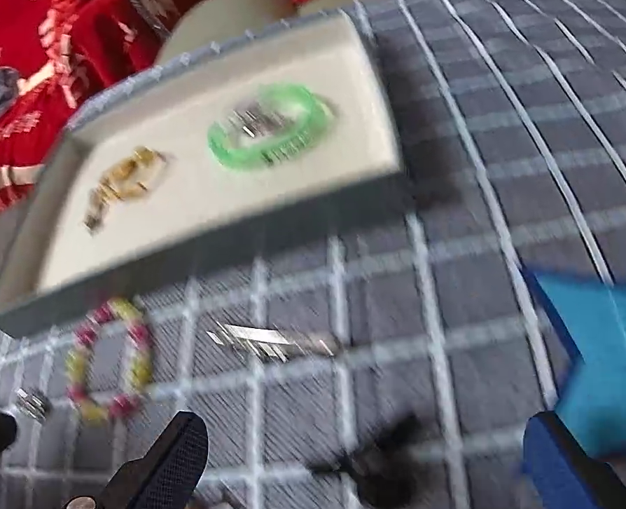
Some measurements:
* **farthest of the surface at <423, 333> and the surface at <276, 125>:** the surface at <276, 125>
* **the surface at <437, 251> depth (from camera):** 0.19 metres
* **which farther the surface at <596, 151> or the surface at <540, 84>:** the surface at <540, 84>
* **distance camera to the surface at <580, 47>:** 0.25 metres
